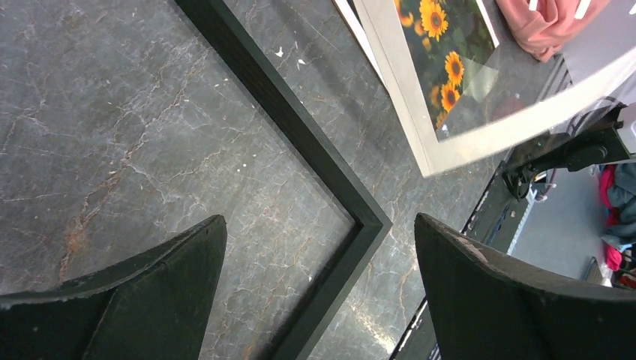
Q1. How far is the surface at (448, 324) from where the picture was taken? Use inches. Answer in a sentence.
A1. Along the camera's viewing axis, the surface at (448, 324) is 4 inches out.

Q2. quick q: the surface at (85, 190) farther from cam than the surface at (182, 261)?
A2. yep

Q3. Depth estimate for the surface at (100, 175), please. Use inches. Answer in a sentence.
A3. The distance between the lens and the surface at (100, 175) is 9 inches.

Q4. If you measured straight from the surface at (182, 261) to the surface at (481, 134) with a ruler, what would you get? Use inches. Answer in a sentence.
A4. A straight line from the surface at (182, 261) to the surface at (481, 134) would be 11 inches long.

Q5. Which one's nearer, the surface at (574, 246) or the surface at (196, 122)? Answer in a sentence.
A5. Of the surface at (574, 246) and the surface at (196, 122), the camera is closer to the surface at (196, 122).

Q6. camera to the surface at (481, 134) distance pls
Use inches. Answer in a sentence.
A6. The depth at the surface at (481, 134) is 12 inches.

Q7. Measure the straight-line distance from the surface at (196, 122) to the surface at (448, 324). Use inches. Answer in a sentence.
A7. The straight-line distance between the surface at (196, 122) and the surface at (448, 324) is 9 inches.

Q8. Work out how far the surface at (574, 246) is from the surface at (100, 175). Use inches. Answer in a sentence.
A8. Measured in 3D, the distance from the surface at (574, 246) to the surface at (100, 175) is 35 inches.

